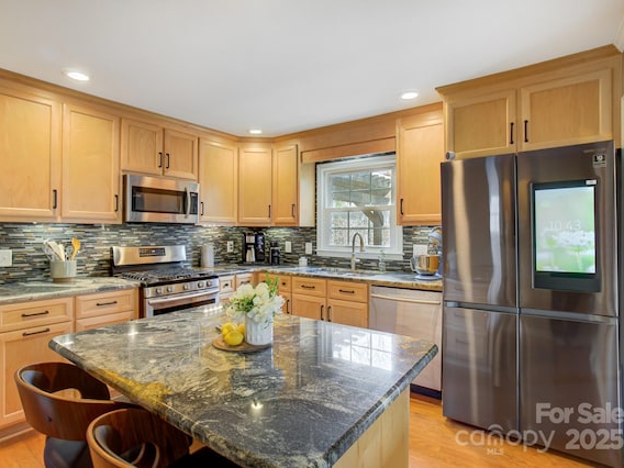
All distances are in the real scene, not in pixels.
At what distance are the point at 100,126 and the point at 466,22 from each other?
2.74 meters

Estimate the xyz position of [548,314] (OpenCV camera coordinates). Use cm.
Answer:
(140, 48, 215)

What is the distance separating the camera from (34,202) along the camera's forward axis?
97.6 inches

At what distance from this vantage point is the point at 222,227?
14.0ft

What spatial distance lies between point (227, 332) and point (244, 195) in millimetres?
2833

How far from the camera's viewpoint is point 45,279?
108 inches

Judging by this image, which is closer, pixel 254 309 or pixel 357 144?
pixel 254 309

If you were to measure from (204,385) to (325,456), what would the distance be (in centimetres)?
47

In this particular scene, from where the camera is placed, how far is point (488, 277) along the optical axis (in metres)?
2.32

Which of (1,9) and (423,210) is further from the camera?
(423,210)

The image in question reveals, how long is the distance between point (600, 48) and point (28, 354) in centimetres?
401

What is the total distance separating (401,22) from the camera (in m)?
1.85

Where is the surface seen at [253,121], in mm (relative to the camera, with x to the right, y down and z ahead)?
(-586, -1116, 3478)

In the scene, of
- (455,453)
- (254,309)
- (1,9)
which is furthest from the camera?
(455,453)

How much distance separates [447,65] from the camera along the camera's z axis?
2345 mm

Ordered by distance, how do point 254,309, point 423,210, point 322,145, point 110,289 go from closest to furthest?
point 254,309
point 110,289
point 423,210
point 322,145

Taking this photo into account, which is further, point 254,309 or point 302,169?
point 302,169

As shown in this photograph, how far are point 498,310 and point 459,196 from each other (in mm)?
778

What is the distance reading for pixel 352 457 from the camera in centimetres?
101

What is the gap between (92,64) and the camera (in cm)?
223

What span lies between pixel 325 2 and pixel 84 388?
1983 millimetres

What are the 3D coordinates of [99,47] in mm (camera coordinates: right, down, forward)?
(-1256, -1099, 2033)

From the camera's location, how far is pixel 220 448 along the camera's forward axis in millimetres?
774
